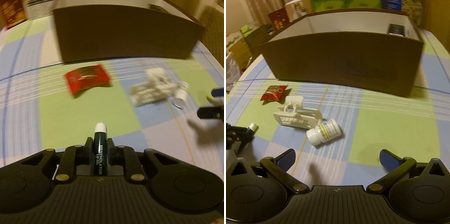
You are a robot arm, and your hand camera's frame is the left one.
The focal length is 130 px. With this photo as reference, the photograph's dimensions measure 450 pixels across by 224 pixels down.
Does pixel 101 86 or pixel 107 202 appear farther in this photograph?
pixel 101 86

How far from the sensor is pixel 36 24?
31.1 centimetres

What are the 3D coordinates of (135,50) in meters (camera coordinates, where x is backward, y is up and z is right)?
(-0.247, 0.129, 0.053)

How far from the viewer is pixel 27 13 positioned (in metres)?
0.290

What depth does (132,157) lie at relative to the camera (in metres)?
0.085

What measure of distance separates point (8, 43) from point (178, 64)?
0.493m

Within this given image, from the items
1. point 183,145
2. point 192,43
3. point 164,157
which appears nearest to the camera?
point 164,157

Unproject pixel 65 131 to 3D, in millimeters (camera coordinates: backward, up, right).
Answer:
(-174, -27, -66)

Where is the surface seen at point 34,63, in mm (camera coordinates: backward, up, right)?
(-228, 107, -165)

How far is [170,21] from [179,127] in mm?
199

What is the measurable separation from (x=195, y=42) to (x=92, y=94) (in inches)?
11.44

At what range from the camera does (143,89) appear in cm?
19.0

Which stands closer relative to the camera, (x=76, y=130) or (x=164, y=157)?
(x=164, y=157)

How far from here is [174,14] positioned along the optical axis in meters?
0.272

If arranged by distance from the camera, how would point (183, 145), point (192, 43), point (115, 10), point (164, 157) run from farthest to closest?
1. point (192, 43)
2. point (183, 145)
3. point (115, 10)
4. point (164, 157)

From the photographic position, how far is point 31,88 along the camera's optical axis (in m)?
0.200

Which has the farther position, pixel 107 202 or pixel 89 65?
pixel 89 65

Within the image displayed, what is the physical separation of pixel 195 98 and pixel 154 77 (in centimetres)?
13.2

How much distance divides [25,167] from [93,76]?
16.7cm

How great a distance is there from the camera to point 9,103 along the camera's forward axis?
17.9 centimetres

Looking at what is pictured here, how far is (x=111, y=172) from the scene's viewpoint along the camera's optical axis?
150 mm

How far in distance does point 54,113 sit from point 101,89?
0.286 ft

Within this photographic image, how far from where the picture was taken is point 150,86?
18.8 cm
